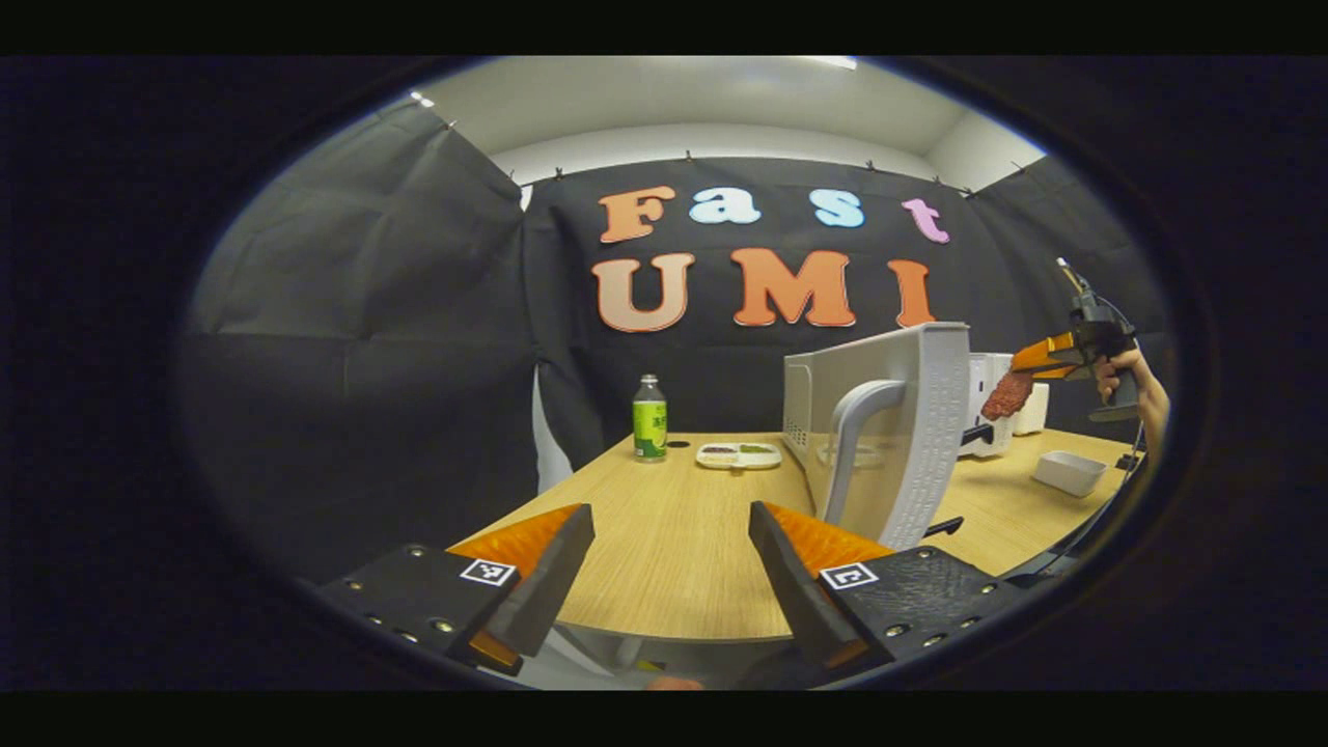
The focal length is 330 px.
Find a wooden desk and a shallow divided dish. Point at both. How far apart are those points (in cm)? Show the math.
Wooden desk: at (673, 528), depth ≈ 34.1 cm
Shallow divided dish: at (738, 454), depth ≈ 61.7 cm
Difference across the image ≈ 13.5 cm
Depth difference = 61.7 − 34.1 = 27.6 cm
Distance = √(difference across the image² + depth difference²) = √(13.5² + 27.6²) = 30.7 cm
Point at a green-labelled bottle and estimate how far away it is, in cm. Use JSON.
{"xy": [649, 418], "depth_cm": 62.0}
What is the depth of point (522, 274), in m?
1.069
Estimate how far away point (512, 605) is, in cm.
6.1
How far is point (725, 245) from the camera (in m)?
0.945
